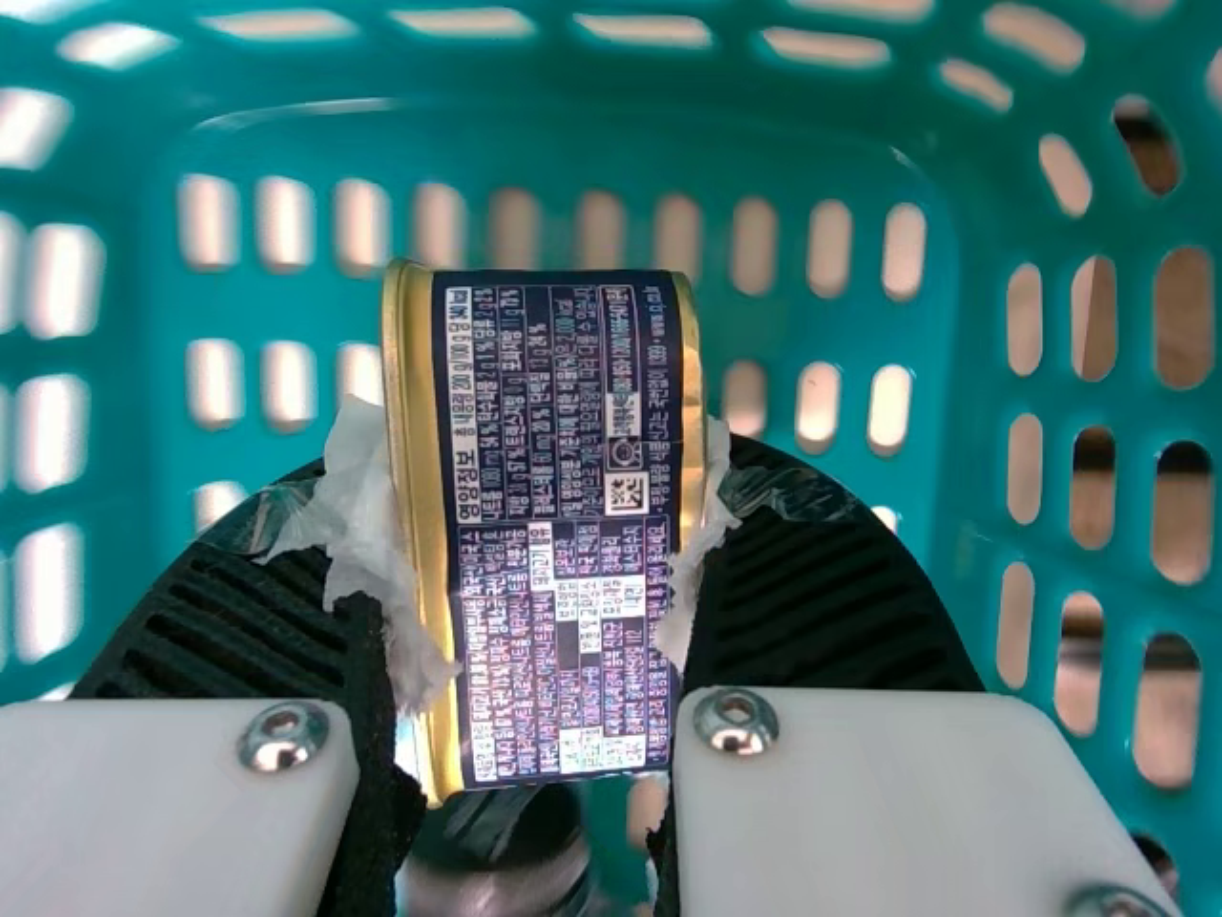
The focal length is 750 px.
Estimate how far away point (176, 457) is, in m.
0.175
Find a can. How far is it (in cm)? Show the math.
Pixel: (564, 524)
Edge pixels: (531, 271), (583, 779)
Apparent size = sqrt((583 - 531)**2 + (779 - 271)**2) = 511 px
Physical size ~ 8.0 cm
Depth = focal length * physical size / apparent size = 750 * 8.0 / 511 = 11.7 cm
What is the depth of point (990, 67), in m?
0.137
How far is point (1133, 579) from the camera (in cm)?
13.5
